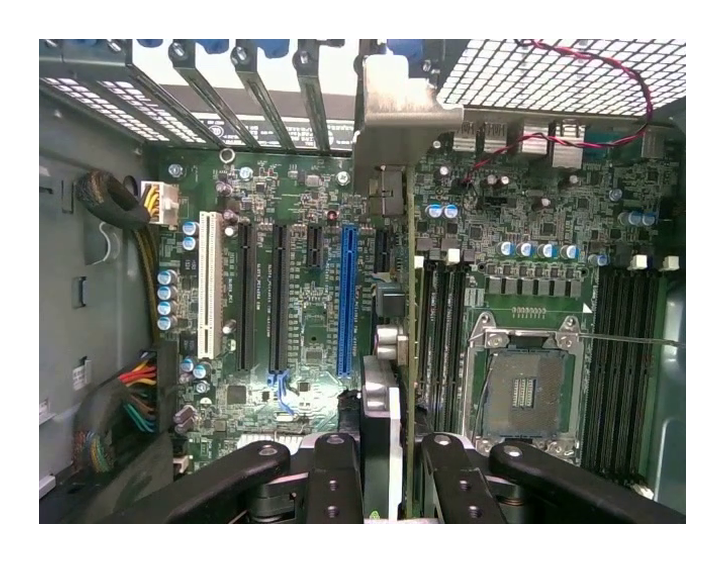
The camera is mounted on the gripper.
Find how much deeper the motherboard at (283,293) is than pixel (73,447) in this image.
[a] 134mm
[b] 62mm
[b]
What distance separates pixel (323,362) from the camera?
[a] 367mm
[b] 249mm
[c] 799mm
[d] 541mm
[b]
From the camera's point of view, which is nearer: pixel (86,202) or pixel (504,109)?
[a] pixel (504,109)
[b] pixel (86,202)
[b]
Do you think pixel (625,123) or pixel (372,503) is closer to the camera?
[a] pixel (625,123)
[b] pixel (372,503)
[b]
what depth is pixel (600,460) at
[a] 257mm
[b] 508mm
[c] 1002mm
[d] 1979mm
[a]
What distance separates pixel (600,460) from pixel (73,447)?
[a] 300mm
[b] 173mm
[a]
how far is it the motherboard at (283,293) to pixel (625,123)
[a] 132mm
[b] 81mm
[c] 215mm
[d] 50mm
[c]
